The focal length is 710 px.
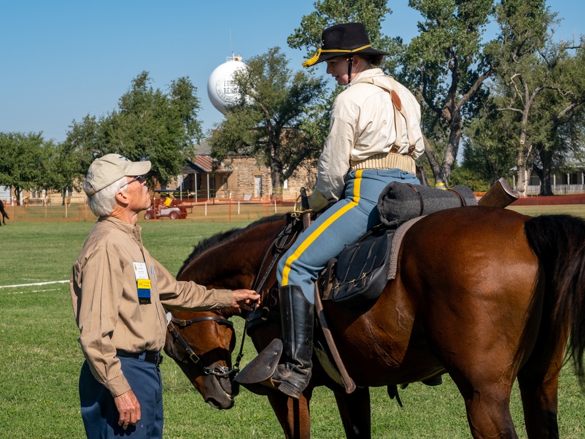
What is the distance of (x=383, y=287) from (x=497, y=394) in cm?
76

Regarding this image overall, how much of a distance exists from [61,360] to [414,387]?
12.3 ft

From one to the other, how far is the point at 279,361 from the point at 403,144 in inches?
57.3

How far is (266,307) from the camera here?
171 inches

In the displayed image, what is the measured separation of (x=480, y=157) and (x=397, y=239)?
63.1 metres

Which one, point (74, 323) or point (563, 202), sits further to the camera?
point (563, 202)

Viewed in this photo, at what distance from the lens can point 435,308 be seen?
343 centimetres

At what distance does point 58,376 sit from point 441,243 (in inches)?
191

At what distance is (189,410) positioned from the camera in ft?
19.7

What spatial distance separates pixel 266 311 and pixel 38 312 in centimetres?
717

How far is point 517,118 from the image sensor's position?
57.0 m

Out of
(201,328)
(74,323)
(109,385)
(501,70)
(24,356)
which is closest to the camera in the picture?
(109,385)

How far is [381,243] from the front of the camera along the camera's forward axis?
3748 mm

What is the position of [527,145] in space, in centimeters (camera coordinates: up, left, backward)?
(589, -1860, -5589)

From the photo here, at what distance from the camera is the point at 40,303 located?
11.3m

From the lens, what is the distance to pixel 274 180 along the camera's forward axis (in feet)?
209

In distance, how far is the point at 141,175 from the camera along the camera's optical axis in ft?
12.1

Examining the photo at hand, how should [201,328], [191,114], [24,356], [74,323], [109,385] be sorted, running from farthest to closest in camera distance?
1. [191,114]
2. [74,323]
3. [24,356]
4. [201,328]
5. [109,385]

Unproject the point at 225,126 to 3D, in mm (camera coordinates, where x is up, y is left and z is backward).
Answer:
(8382, 6060, -64156)

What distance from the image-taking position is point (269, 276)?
4510 millimetres

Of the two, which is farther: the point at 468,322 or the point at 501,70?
the point at 501,70

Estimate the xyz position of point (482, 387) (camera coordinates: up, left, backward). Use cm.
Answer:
(-78, -88, -326)

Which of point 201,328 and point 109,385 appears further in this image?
point 201,328
